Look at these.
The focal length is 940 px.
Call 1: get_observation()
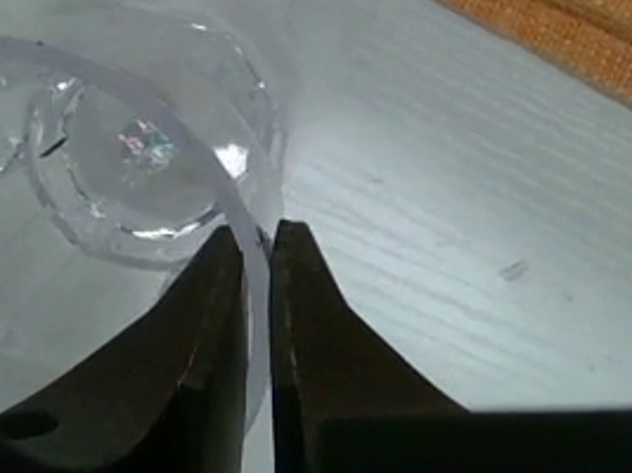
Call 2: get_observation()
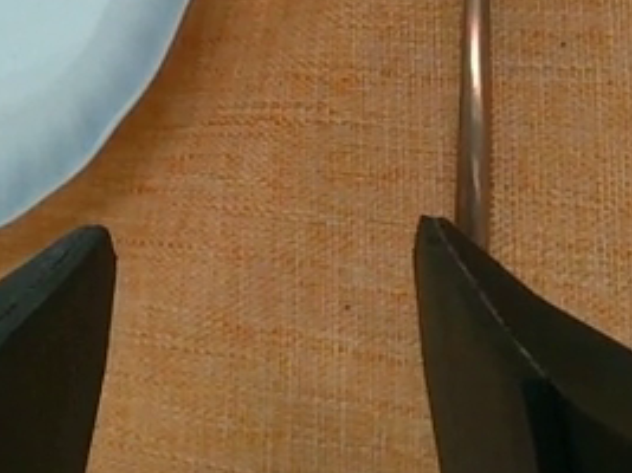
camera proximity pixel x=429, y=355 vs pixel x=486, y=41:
Pixel x=429, y=355
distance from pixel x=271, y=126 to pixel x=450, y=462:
13 centimeters
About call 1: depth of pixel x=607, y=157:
24 centimeters
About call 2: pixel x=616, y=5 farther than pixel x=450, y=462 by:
8 centimeters
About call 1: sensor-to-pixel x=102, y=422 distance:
8 centimeters
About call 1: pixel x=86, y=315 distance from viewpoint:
24 centimeters
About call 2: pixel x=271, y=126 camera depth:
24 centimeters
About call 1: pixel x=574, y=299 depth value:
26 centimeters
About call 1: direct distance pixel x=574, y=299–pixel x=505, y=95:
6 centimeters
